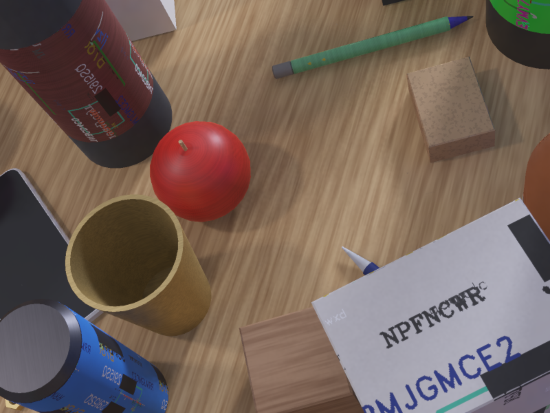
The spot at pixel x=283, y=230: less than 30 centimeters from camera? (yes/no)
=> No
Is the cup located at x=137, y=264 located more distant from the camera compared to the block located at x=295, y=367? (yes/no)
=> Yes
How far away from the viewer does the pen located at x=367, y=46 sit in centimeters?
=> 57.5 centimeters
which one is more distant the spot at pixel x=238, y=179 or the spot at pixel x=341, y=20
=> The spot at pixel x=341, y=20
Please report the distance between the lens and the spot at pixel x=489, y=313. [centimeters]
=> 30.3 centimeters
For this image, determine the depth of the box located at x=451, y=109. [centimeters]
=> 52.3 centimeters
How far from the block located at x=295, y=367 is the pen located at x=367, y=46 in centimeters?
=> 25.1 centimeters
